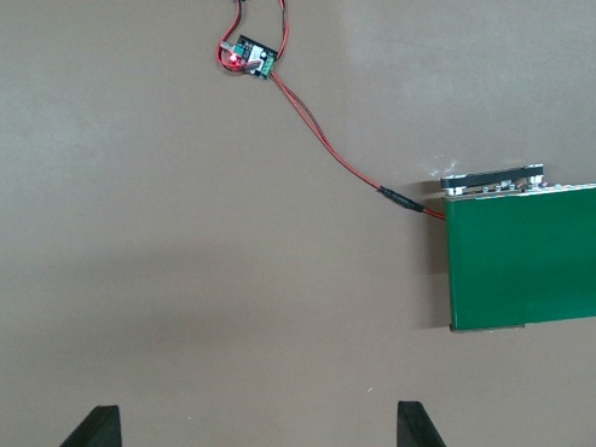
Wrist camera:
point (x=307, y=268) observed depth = 59.5 cm
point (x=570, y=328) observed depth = 60.0 cm
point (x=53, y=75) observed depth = 56.4 cm
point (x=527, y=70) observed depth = 55.3 cm
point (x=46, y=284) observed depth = 60.5 cm
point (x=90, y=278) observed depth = 60.2 cm
